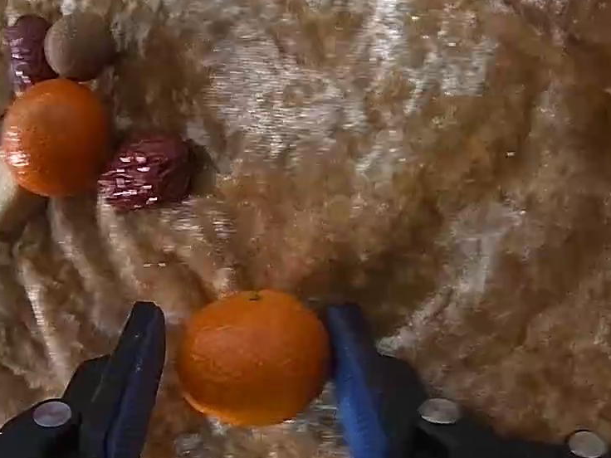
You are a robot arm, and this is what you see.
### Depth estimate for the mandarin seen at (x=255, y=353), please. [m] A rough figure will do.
0.10 meters

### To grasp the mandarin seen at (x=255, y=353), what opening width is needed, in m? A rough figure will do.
0.03 meters

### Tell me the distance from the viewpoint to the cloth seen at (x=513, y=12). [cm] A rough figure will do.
10 centimeters

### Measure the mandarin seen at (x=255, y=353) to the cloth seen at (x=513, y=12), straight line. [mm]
91 millimeters

